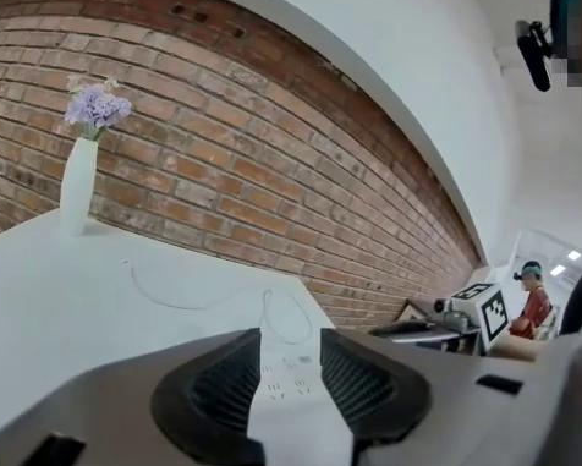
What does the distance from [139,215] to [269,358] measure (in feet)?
1.612

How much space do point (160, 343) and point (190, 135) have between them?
473 mm

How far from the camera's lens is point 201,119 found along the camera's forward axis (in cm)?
41.8

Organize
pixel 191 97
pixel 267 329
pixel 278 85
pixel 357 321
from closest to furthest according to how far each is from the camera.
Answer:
pixel 267 329 → pixel 191 97 → pixel 278 85 → pixel 357 321

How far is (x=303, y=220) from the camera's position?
2.049 ft

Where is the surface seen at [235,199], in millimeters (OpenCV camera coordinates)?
(-161, -96, 521)

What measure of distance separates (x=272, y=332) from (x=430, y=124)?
83.6 cm

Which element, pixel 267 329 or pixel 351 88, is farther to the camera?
pixel 351 88

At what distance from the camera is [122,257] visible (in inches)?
12.95

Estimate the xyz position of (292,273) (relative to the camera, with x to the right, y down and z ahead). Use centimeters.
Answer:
(0.7, 15.1, 68.0)

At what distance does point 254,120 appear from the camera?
46.9 centimetres

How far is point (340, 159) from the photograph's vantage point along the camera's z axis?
60.1 centimetres

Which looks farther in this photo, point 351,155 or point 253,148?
point 351,155

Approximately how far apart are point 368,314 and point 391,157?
0.866 metres

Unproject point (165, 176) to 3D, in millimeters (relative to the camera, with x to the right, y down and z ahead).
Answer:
(-334, -152, 432)

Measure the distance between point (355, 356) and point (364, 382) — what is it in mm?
12

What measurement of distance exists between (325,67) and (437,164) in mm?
607

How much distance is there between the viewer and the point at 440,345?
0.161 meters

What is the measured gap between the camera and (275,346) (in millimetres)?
313

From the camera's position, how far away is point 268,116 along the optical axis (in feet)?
1.565

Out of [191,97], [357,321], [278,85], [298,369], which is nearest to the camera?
[298,369]

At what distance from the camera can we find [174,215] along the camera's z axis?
0.470 m

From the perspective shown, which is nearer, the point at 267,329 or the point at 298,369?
the point at 298,369
